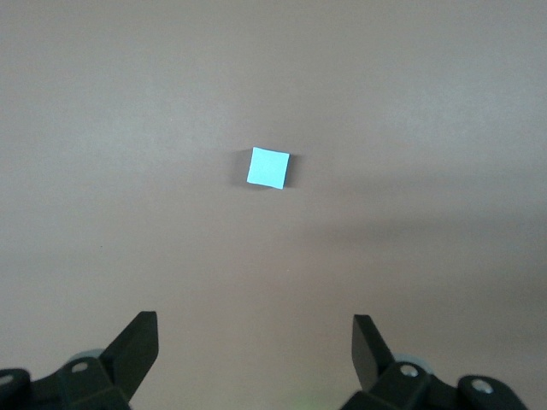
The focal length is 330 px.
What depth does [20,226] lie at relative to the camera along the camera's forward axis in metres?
0.604

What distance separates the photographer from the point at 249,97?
57.9 cm

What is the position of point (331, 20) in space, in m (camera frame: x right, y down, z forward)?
(0.094, -0.322, 0.561)

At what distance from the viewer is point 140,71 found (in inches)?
22.31

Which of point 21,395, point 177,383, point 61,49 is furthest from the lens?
point 177,383

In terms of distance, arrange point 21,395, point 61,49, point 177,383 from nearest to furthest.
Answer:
1. point 21,395
2. point 61,49
3. point 177,383

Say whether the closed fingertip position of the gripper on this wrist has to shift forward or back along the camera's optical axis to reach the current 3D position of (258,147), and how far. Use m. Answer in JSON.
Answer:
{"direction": "forward", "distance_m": 0.429}

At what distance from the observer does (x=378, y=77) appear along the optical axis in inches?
22.74

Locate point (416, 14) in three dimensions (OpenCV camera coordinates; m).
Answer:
(0.241, -0.334, 0.563)

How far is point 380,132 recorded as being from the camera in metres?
0.593

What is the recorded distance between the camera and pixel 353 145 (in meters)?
0.596

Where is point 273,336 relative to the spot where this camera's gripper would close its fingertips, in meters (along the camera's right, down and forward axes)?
(0.004, 0.188, 0.485)

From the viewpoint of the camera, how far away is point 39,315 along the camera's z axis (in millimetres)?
631

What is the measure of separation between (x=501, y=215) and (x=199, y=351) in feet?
2.093

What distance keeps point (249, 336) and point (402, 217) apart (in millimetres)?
374

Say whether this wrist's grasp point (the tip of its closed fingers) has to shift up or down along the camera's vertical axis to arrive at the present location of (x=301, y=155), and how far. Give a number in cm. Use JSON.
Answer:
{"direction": "up", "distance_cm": 15.7}

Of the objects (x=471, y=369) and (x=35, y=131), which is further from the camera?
(x=471, y=369)

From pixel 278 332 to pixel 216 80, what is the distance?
0.484 m

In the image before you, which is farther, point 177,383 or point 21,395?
point 177,383

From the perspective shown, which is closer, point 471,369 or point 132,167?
point 132,167

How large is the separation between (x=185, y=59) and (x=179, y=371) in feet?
1.940

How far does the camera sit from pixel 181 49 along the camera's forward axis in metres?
0.563

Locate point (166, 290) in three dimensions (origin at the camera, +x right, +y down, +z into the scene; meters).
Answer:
(-0.210, 0.157, 0.630)

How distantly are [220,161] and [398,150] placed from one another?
1.056 ft

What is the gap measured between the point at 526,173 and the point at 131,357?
722mm

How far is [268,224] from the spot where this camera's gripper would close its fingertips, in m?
0.452

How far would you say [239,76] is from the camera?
0.572m
